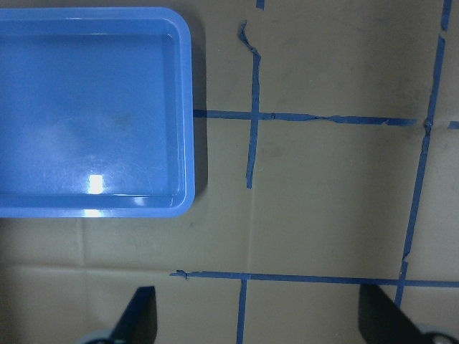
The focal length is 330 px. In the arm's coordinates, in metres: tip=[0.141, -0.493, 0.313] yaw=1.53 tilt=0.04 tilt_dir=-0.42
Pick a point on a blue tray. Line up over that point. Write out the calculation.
Blue tray: pixel (96, 99)
Going straight down, the gripper lands at: (243, 180)
Offset right in the image ≈ -0.196 m
Offset up in the image ≈ 0.116 m
Image right, in the arm's axes = (cos(yaw), sin(yaw)) = (cos(1.53), sin(1.53)) = (0.041, 0.999)
Image up, in the arm's axes = (-sin(yaw), cos(yaw)) = (-0.999, 0.041)
Move = offset right · image right + offset up · image up = -0.196 · (0.041, 0.999) + 0.116 · (-0.999, 0.041) = (-0.124, -0.191) m
Target = tip + move = (0.141, -0.493) + (-0.124, -0.191) = (0.017, -0.684) m
Distance to move = √((-0.124)² + (-0.191)²) = 0.228 m
Already lined up (within 0.02 m)? 0.228 ≥ 0.02, so no
